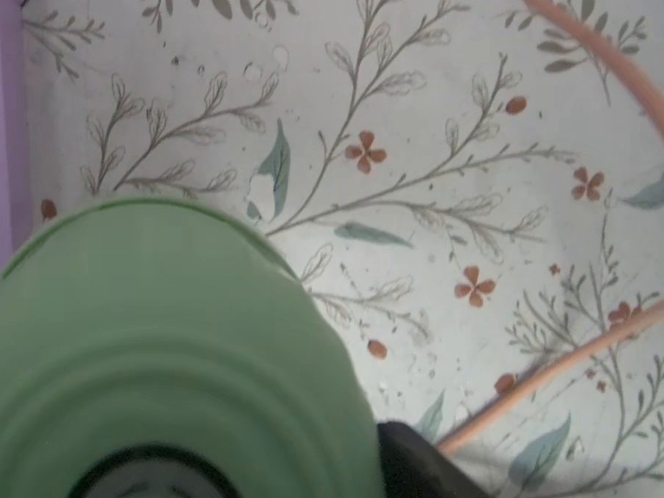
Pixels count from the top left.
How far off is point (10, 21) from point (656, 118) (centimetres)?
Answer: around 22.8 cm
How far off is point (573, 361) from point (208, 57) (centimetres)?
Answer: around 15.9 cm
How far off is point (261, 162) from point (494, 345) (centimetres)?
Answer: around 10.5 cm
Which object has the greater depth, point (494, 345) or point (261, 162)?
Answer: point (494, 345)
